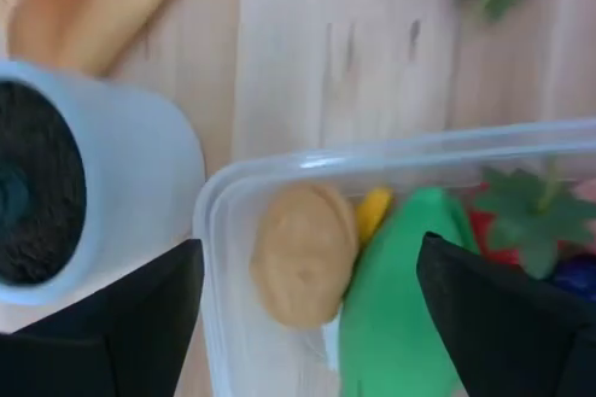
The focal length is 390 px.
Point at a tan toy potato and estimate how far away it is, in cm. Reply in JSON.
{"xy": [307, 246], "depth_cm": 14.5}
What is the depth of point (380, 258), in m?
0.13
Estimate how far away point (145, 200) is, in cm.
15.3
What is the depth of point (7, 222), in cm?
14.5
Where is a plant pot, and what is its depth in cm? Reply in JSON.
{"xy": [132, 133], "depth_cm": 15.4}
